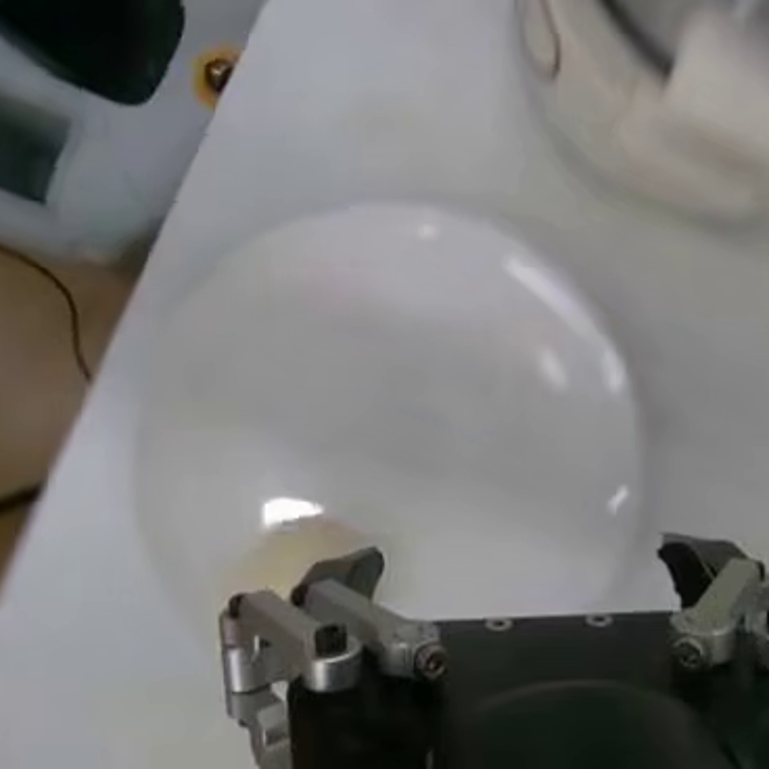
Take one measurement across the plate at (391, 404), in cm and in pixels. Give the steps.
True size ≈ 30.9 cm
Opposite edges: (141, 430), (631, 397)
Apparent size = √((631 − 141)² + (430 − 397)²) = 491 px
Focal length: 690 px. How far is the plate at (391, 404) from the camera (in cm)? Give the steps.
Depth = focal length × true size ÷ apparent size = 690 × 30.9 ÷ 491 = 43.4 cm
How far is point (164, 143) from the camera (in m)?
0.902
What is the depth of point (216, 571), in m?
0.423
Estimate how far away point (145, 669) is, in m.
0.418
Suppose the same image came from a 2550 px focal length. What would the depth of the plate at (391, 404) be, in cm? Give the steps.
Depth = focal length × true size ÷ apparent size = 2550 × 30.9 ÷ 491 = 160.5 cm
